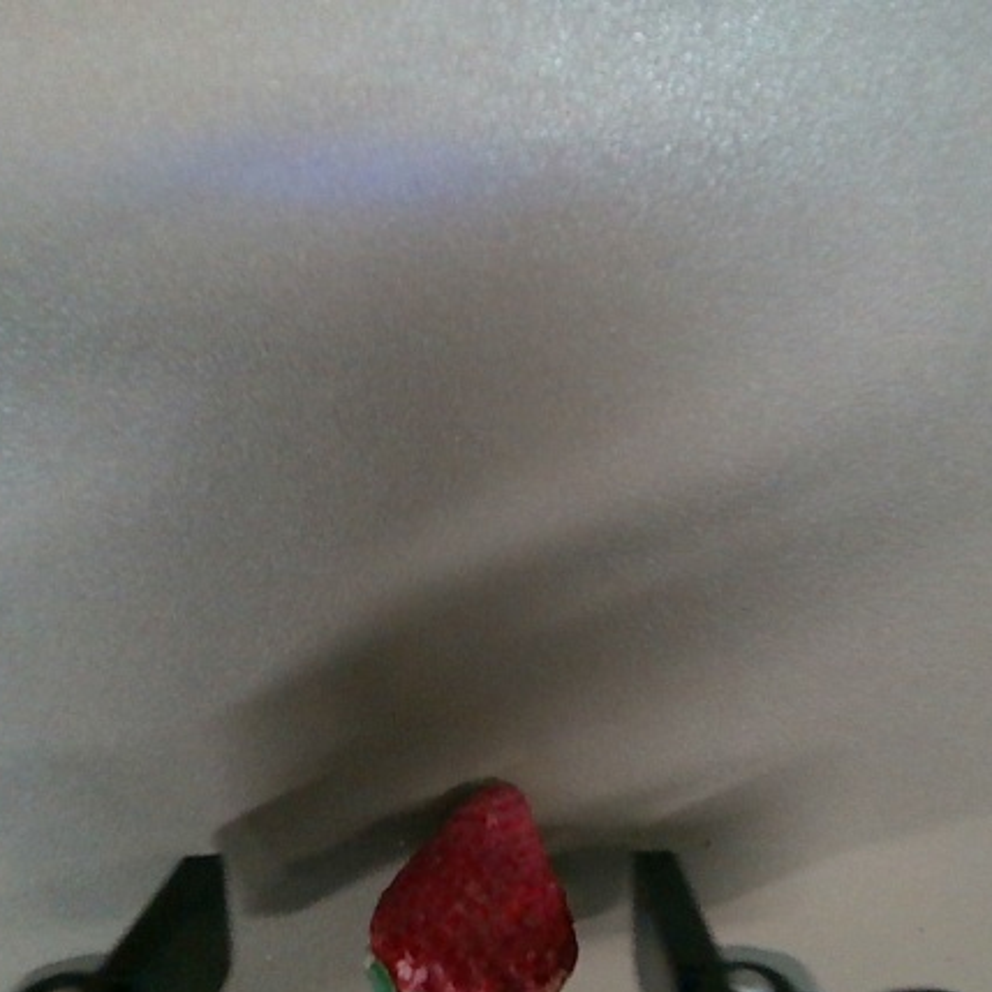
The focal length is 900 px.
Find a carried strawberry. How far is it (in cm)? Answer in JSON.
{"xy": [470, 926], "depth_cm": 13.7}
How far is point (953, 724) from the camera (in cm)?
14.6
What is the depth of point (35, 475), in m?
0.131
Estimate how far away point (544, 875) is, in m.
0.145
